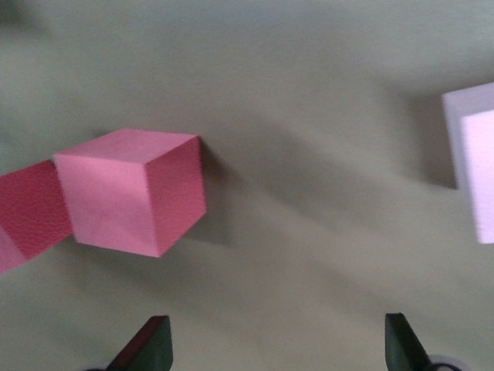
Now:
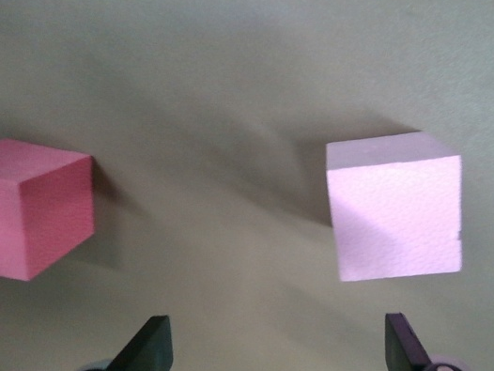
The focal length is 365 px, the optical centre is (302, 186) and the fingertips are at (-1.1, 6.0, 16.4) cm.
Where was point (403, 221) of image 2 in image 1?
out of view
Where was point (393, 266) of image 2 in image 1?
out of view
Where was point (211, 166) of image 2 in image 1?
[316, 134]
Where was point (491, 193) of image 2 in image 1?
out of view
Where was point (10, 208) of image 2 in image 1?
[138, 189]
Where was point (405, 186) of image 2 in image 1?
out of view
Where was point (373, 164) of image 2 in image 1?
out of view
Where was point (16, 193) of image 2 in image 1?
[141, 174]
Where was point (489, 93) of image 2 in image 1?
out of view
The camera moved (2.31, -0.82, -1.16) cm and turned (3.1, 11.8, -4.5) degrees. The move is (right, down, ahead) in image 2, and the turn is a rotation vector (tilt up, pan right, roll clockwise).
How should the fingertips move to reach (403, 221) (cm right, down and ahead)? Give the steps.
In image 1: out of view, so can't triangulate
Depth by eye ≈ 16.8 cm
Right of the camera = (x - centre x) · depth / focal length = (403 - 302) · 16.8 / 365 = 4.6 cm
Down from the camera = (y - centre y) · depth / focal length = (221 - 186) · 16.8 / 365 = 1.6 cm
From the fingertips = (right, down, depth) - fingertips = (4.6, 1.6, 16.8) - (-1.1, 6.0, 16.4) = (5.7, -4.4, 0.4) cm
Between the fingers? no
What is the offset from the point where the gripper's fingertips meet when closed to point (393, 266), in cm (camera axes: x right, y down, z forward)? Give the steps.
In image 1: out of view, so can't triangulate
Depth by eye ≈ 17.7 cm
Right of the camera = (x - centre x) · depth / focal length = (393 - 302) · 17.7 / 365 = 4.4 cm
Down from the camera = (y - centre y) · depth / focal length = (266 - 186) · 17.7 / 365 = 3.9 cm
From the fingertips = (right, down, depth) - fingertips = (4.4, 3.9, 17.7) - (-1.1, 6.0, 16.4) = (5.5, -2.1, 1.3) cm
Between the fingers? no
